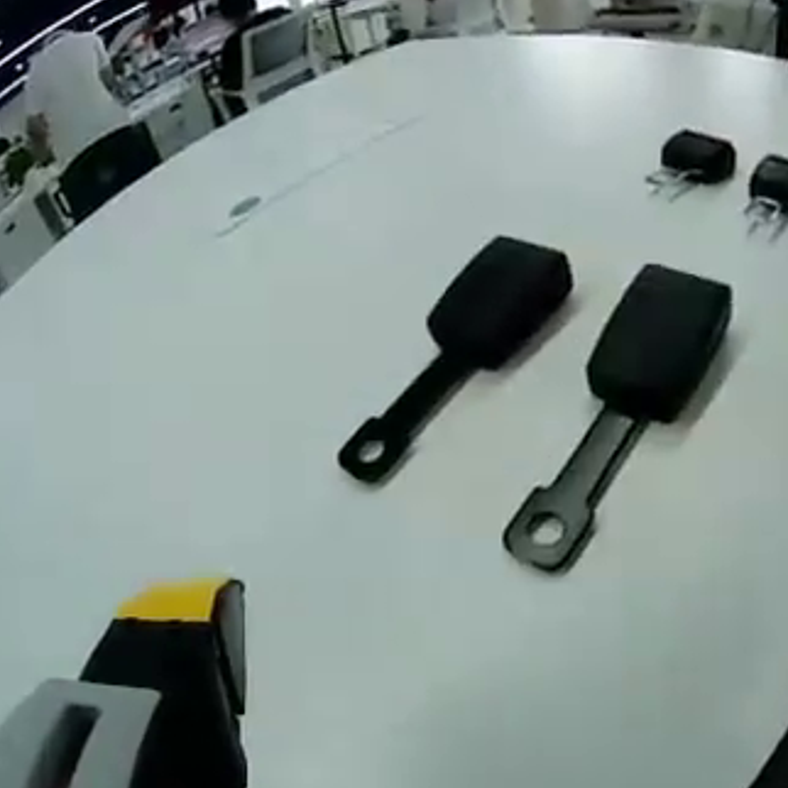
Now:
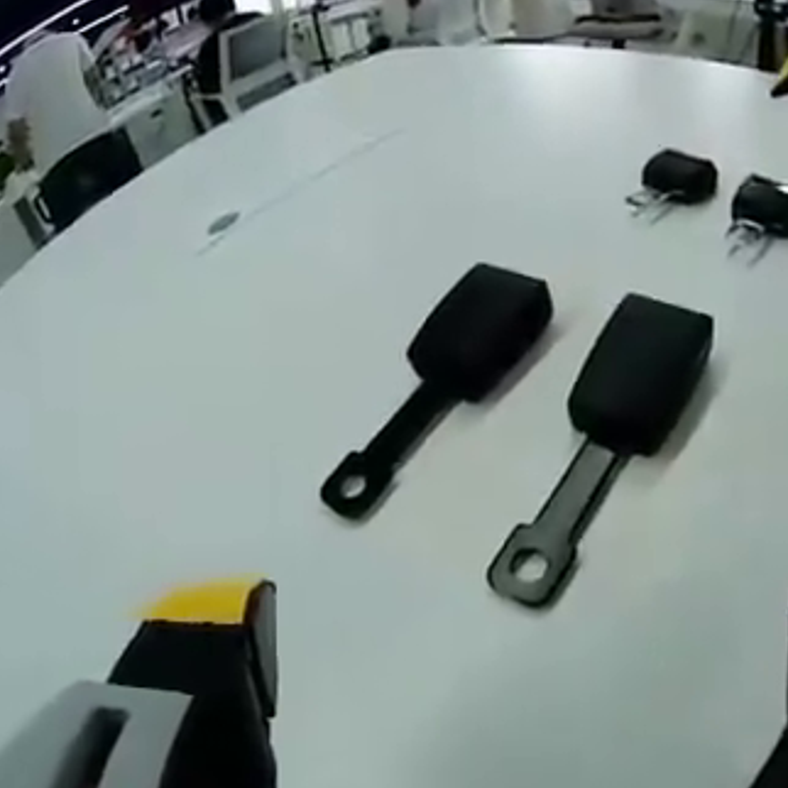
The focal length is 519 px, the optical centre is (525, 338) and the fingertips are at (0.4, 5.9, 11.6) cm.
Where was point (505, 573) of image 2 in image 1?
[521, 537]
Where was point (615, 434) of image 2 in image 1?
[633, 402]
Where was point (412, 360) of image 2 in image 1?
[431, 329]
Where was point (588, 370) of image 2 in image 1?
[606, 339]
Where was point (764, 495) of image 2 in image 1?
[782, 465]
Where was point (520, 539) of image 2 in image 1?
[537, 503]
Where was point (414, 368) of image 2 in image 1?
[433, 337]
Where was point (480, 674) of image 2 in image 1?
[494, 636]
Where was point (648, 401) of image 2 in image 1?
[666, 369]
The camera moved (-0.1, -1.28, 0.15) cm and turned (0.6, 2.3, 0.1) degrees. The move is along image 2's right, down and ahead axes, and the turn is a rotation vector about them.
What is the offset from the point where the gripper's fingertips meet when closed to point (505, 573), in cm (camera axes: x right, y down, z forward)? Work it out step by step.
Match in image 1: (521, 537)
Lens distortion: too large to triangulate
Depth ≈ 18.5 cm
Right of the camera ≈ -0.8 cm
Down from the camera ≈ 9.1 cm
Offset = (right, down, depth) - fingertips = (-0.8, 9.1, 18.5) - (0.4, 5.9, 11.6) = (-1.2, 3.2, 6.9) cm
Between the fingers? no
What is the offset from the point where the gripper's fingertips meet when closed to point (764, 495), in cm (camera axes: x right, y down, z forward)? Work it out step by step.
Match in image 1: (782, 465)
Lens distortion: too large to triangulate
Depth ≈ 20.0 cm
Right of the camera ≈ 10.3 cm
Down from the camera ≈ 6.8 cm
Offset = (right, down, depth) - fingertips = (10.3, 6.8, 20.0) - (0.4, 5.9, 11.6) = (9.9, 0.9, 8.4) cm
Between the fingers? no
